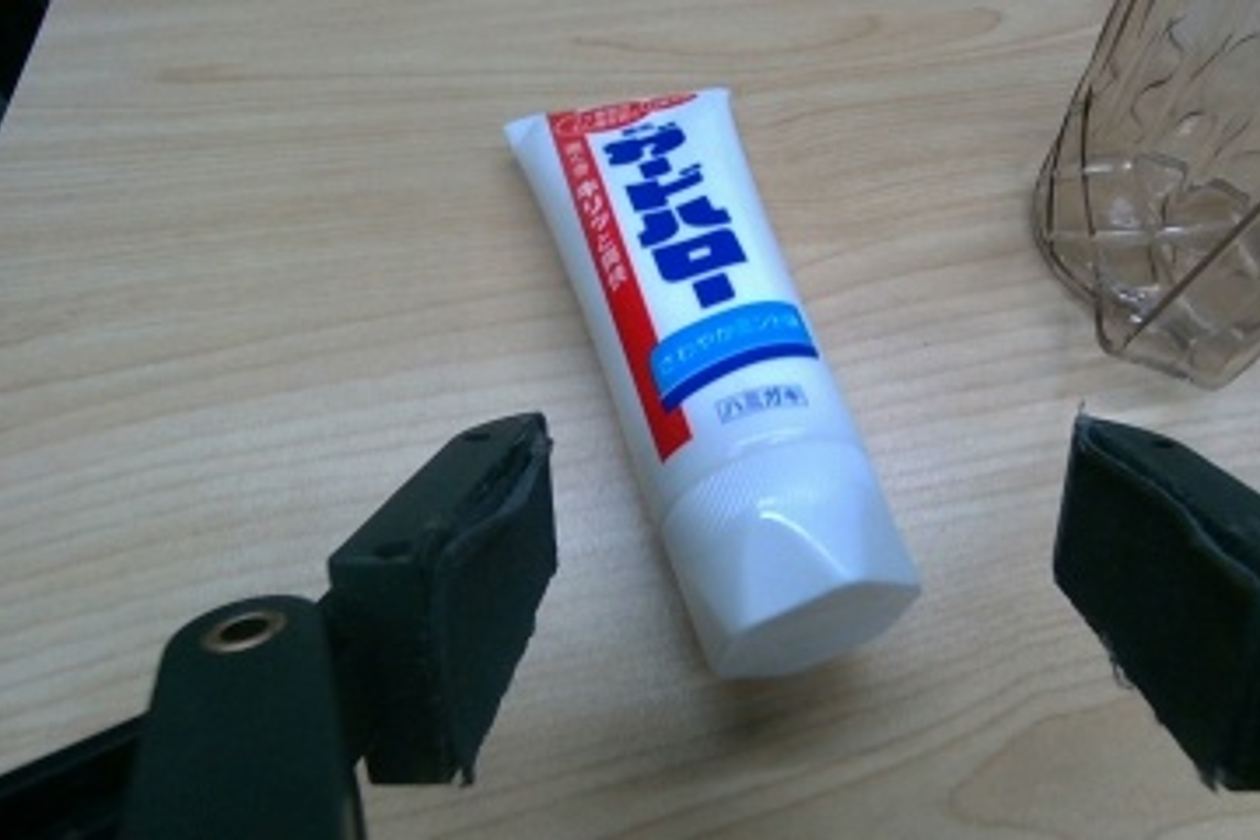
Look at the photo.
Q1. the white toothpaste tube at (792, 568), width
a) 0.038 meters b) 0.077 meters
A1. a

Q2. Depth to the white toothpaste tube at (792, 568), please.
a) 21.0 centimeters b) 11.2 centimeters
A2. b

